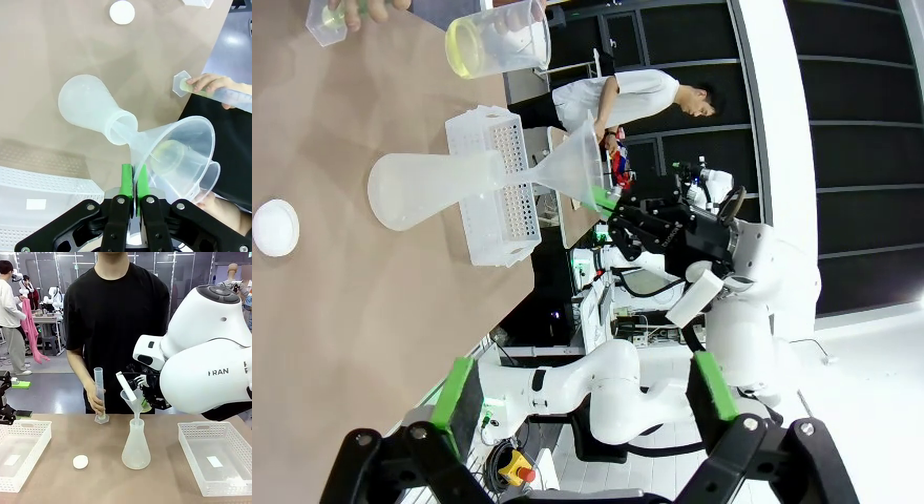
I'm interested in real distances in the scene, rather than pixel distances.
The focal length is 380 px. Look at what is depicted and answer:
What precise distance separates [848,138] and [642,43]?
304.5cm

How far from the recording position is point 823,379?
3.426 meters

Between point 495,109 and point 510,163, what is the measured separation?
0.163m

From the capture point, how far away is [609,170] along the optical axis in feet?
12.637

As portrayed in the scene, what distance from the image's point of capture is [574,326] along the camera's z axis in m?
2.969

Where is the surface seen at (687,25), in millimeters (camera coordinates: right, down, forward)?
(1370, -3181, 4402)

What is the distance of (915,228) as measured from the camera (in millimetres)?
3987

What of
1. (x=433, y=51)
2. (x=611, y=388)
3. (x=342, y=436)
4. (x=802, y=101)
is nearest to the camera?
(x=342, y=436)

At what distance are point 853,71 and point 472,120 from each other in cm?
531.3

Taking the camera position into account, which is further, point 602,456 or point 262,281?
point 602,456

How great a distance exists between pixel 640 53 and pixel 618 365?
16.146 ft

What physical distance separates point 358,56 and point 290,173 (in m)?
0.198

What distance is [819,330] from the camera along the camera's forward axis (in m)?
4.394

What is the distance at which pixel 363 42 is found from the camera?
1.273ft

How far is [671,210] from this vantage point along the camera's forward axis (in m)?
0.419

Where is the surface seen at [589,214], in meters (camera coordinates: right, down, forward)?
(0.016, -0.278, 2.406)

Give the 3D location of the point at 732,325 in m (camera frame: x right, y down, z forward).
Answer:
(0.192, 0.088, 0.473)

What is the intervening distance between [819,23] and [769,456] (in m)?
5.600

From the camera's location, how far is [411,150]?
0.511 meters

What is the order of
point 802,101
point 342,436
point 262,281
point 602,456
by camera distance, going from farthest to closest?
point 802,101
point 602,456
point 342,436
point 262,281

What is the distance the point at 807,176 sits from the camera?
4.169 m

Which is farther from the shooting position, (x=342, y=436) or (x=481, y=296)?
(x=481, y=296)

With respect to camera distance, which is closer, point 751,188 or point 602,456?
point 602,456
